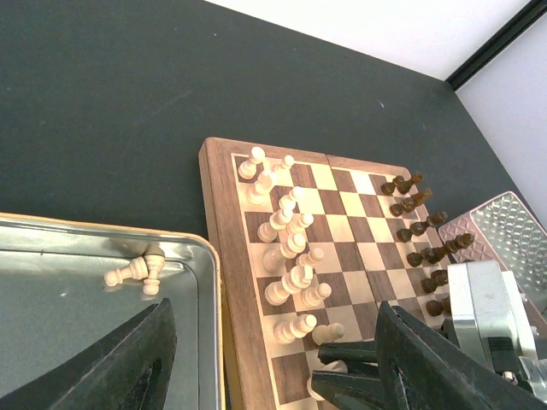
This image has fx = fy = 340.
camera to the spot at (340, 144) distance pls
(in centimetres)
Approx. 46.0 cm.
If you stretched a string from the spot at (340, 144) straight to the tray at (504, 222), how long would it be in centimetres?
Approx. 31.6 cm.
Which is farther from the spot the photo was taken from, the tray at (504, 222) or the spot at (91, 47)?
The tray at (504, 222).
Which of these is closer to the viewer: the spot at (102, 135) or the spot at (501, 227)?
The spot at (102, 135).
